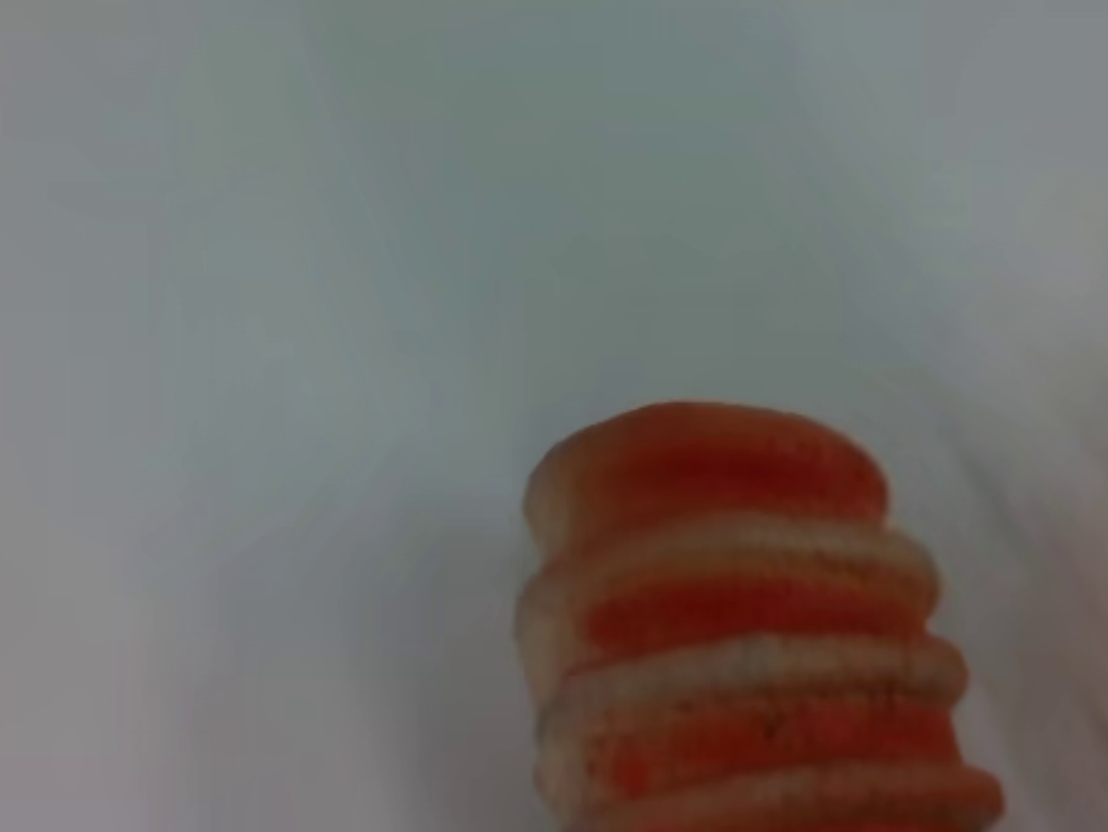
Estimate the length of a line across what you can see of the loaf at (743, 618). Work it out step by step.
Real size ~ 5.7 cm
Endpoints: (515, 618), (930, 618)
Size in pixels = 930 - 515 = 415 px
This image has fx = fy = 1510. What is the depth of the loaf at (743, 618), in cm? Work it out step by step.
Depth = focal length * real size / size in pixels = 1510 * 5.7 / 415 = 20.7 cm
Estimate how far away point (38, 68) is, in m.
0.260
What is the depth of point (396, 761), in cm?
21.8
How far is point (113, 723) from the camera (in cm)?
21.1
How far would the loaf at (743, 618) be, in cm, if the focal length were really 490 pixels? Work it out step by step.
Depth = focal length * real size / size in pixels = 490 * 5.7 / 415 = 6.7 cm
